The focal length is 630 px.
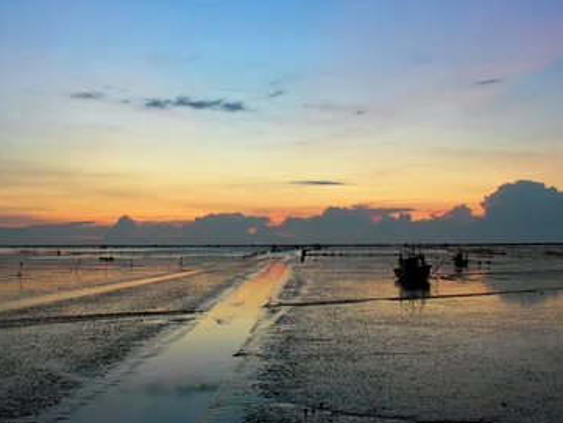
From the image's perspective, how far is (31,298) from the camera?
4394 centimetres

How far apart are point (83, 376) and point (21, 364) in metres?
3.10

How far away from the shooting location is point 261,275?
7397cm

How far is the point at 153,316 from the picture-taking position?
34.4 metres

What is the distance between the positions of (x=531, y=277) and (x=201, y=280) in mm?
32584

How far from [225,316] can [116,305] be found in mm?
8698

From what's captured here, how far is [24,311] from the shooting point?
36.3 m

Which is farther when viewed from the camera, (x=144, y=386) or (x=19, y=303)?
(x=19, y=303)

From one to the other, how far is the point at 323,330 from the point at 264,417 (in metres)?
13.7

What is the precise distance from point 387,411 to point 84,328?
1860cm

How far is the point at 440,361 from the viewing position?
20163 millimetres

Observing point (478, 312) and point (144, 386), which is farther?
point (478, 312)

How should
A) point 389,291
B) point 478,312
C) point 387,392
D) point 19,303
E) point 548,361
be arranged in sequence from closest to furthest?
point 387,392, point 548,361, point 478,312, point 19,303, point 389,291

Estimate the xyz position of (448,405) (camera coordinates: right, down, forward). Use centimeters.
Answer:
(399, 462, 1502)

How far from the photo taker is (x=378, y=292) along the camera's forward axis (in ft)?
155

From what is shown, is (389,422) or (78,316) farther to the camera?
(78,316)

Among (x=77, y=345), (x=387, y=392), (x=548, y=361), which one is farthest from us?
(x=77, y=345)

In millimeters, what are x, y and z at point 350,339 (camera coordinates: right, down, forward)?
(2748, 5095, 25173)

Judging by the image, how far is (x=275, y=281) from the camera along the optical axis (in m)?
62.6

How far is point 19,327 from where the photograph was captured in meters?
29.9

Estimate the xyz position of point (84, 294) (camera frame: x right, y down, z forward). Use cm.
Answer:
(-1461, 617, 4815)

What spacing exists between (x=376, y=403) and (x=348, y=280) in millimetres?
47023

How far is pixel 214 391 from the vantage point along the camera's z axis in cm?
1745
